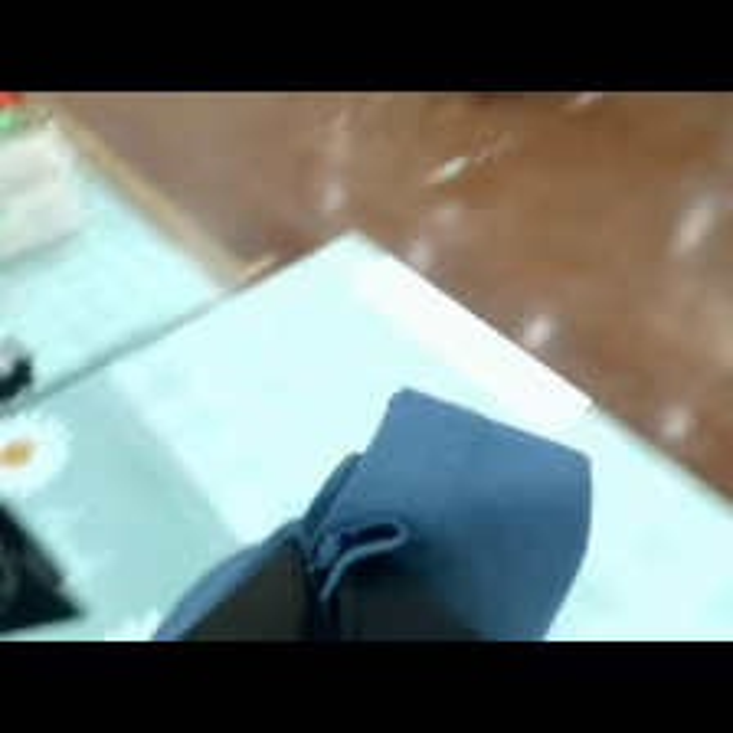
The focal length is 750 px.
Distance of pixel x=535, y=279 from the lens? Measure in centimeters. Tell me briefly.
Estimated at 83.8 centimeters.
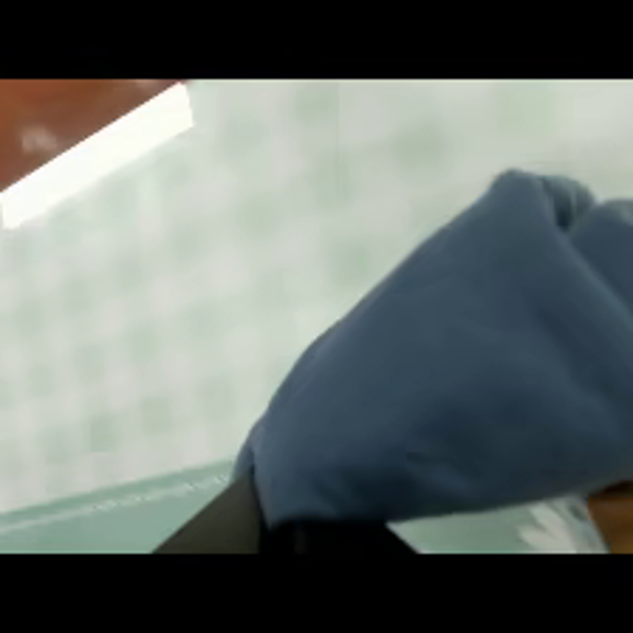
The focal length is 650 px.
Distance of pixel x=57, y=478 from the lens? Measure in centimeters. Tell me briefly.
Estimated at 73.5 centimeters.
